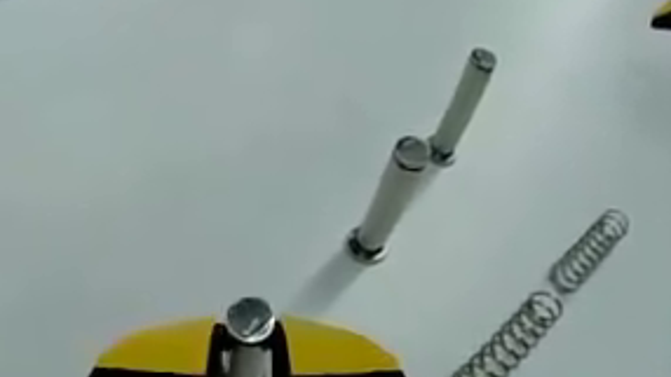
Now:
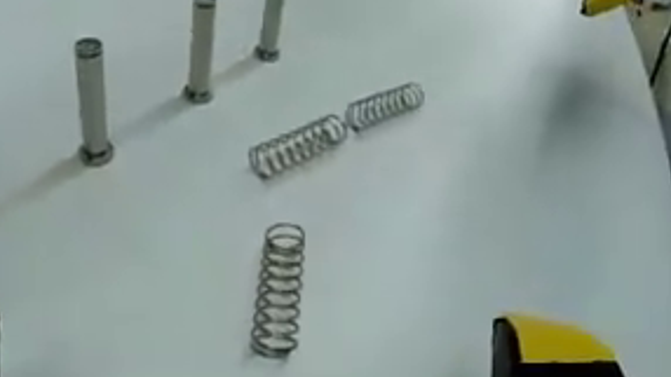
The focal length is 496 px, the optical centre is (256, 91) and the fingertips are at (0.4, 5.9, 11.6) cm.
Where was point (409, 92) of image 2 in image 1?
[611, 223]
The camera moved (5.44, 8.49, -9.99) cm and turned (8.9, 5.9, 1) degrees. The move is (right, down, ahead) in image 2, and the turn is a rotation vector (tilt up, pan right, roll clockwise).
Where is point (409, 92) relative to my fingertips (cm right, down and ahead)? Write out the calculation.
In image 1: (611, 223)
Lens distortion: too large to triangulate
Depth ≈ 27.8 cm
Right of the camera ≈ 8.9 cm
Down from the camera ≈ 0.1 cm
Offset = (right, down, depth) − fingertips = (8.9, 0.1, 27.8) − (0.4, 5.9, 11.6) = (8.5, -5.8, 16.2) cm
Would closing now pinch that exact spot? no
